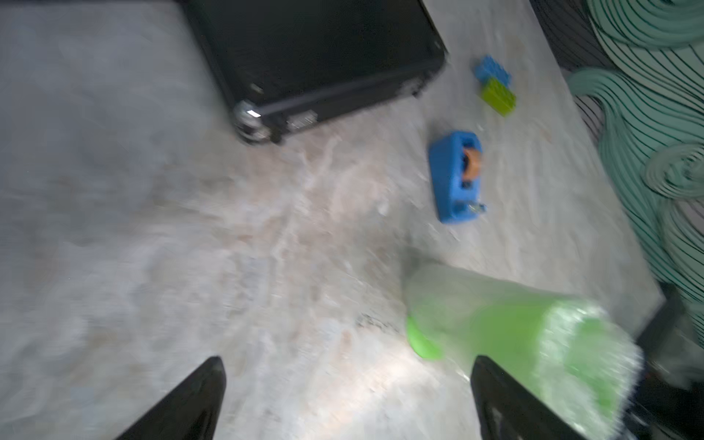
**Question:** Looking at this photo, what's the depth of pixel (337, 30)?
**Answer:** ~28.4 cm

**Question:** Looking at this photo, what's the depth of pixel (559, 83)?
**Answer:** ~53.9 cm

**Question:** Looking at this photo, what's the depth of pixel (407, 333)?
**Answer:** ~31.7 cm

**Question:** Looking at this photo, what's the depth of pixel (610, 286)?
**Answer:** ~48.1 cm

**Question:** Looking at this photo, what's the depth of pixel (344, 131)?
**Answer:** ~33.4 cm

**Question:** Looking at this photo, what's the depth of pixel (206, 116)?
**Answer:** ~27.8 cm

